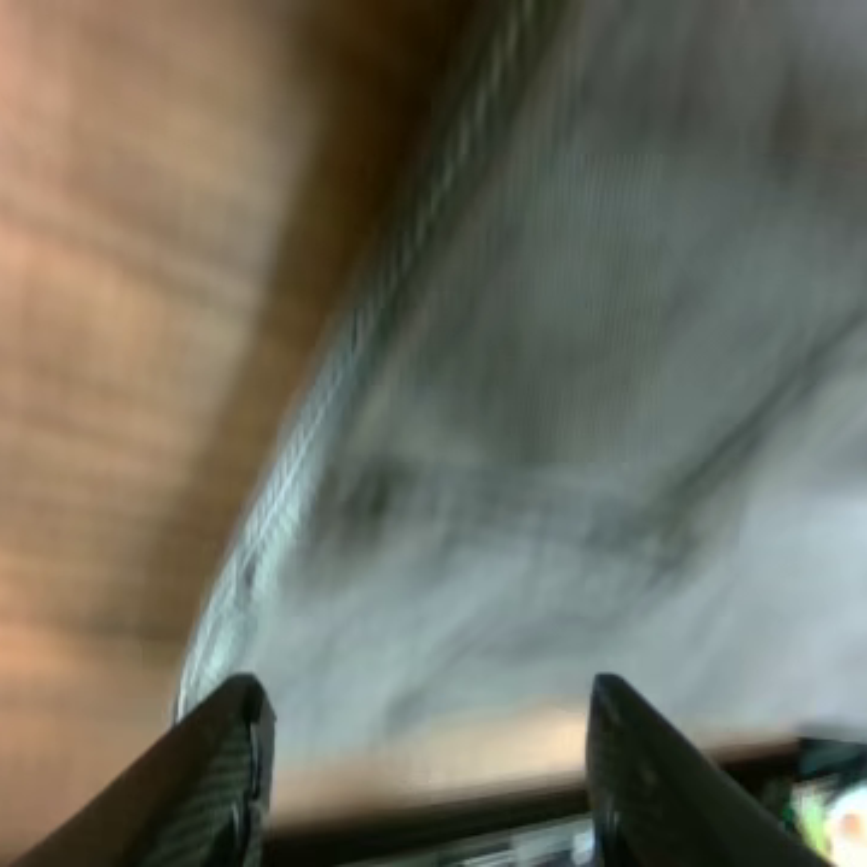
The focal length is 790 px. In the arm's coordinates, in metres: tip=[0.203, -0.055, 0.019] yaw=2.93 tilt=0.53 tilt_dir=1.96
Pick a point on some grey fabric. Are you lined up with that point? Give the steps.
Grey fabric: at (764, 461)
Going straight down, the gripper lands at: (350, 479)
Gap right in the picture ≈ 0.078 m
Gap up in the picture ≈ -0.022 m, ignoring height (the point only appears above the landing spot because of the viewpoint)
Picture right, in the arm's axes = (cos(yaw), sin(yaw)) = (cos(2.93), sin(2.93)) = (-0.978, 0.210)
Picture up, in the arm's axes = (-sin(yaw), cos(yaw)) = (-0.210, -0.978)
Move = gap right × picture right + gap up × picture up = 0.078 × (-0.978, 0.210) + (-0.022) × (-0.210, -0.978) = (-0.072, 0.038) m
Goal = tip + move = (0.203, -0.055) + (-0.072, 0.038) = (0.131, -0.017) m
Length of the move = √((-0.072)² + 0.038²) = 0.081 m
Lined up (within 0.02 m)? 0.081 ≥ 0.02, so no
